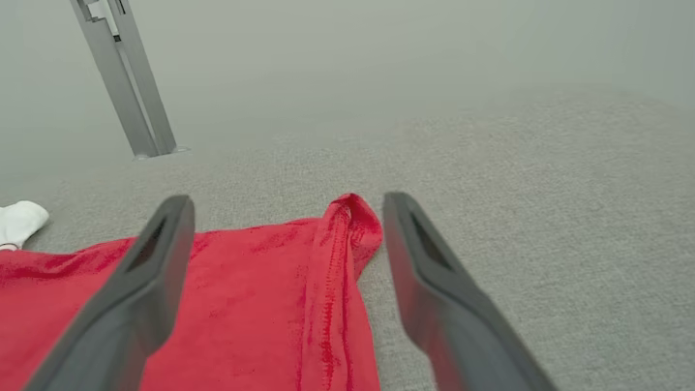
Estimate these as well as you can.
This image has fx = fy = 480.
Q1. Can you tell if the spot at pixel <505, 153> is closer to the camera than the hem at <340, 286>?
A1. no

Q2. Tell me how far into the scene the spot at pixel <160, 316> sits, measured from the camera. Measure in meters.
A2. ~0.081m

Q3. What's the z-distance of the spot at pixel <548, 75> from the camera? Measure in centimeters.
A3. ~81.3cm

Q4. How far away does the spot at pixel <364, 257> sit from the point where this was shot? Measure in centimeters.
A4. ~29.1cm

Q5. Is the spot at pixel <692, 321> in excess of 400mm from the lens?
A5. no

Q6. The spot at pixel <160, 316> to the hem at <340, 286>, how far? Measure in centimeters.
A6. ~17.9cm

